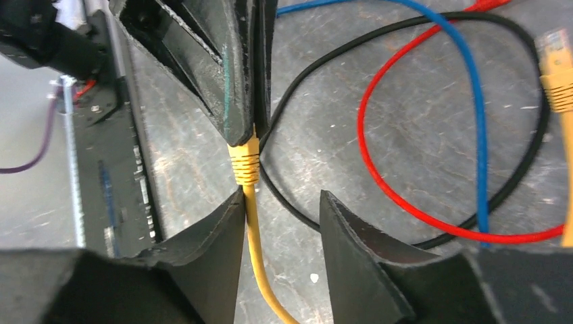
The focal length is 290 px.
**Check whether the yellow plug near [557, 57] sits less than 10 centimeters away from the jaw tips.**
no

